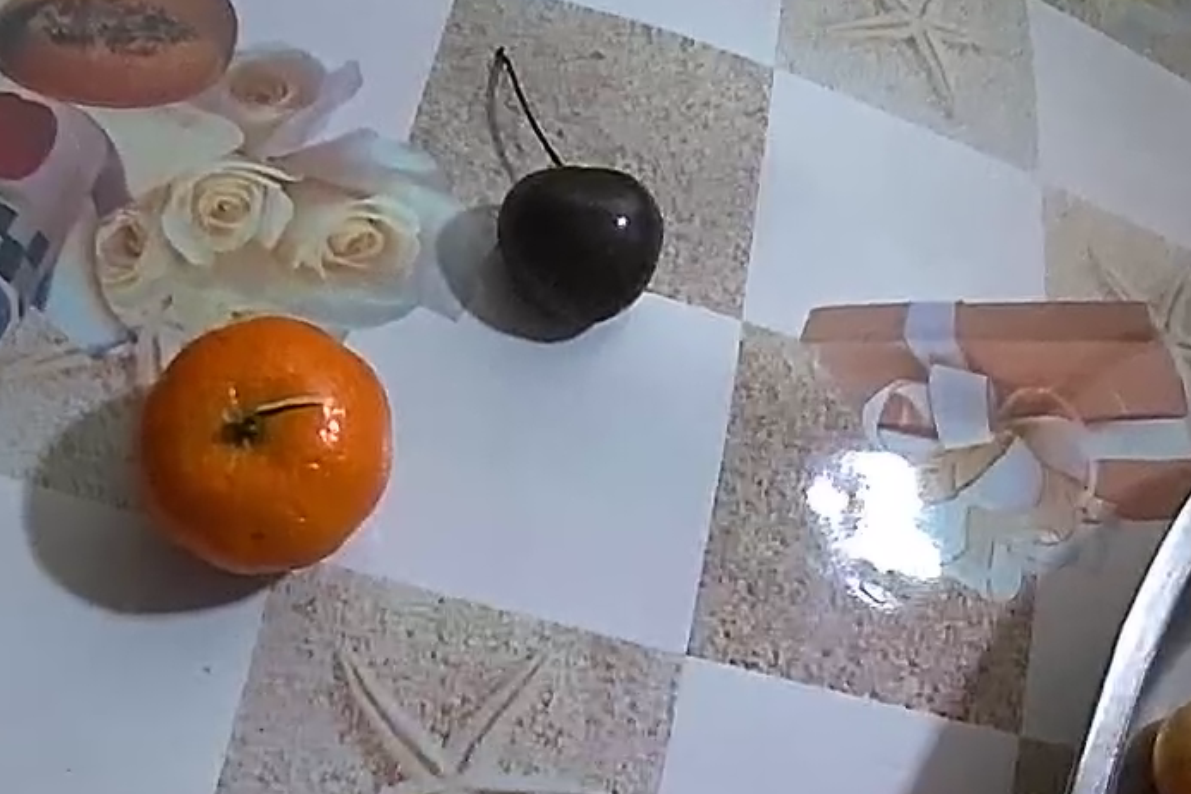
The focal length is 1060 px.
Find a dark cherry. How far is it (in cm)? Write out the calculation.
Location: (581, 234)
Opposite edges: (580, 165), (580, 329)
Apparent size = 329 - 165 = 164 px
Physical size ≈ 2.7 cm
Distance from the camera = focal length * physical size / apparent size = 1060 * 2.7 / 164 = 17.5 cm
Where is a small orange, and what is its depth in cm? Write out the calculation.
Location: (267, 437)
Opposite edges: (264, 317), (264, 573)
Apparent size = 573 - 317 = 256 px
Physical size ≈ 3.6 cm
Distance from the camera = focal length * physical size / apparent size = 1060 * 3.6 / 256 = 14.9 cm
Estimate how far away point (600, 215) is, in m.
0.164
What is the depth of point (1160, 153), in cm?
20.8
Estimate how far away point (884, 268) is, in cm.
18.9
